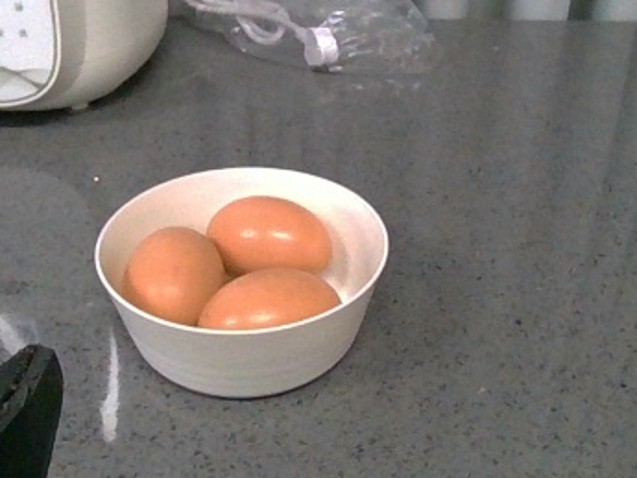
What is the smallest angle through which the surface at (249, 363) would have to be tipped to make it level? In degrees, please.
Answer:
Approximately 75 deg.
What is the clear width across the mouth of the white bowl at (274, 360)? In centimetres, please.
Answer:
Approximately 11.0 centimeters.
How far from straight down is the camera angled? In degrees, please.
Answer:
Approximately 57 deg.
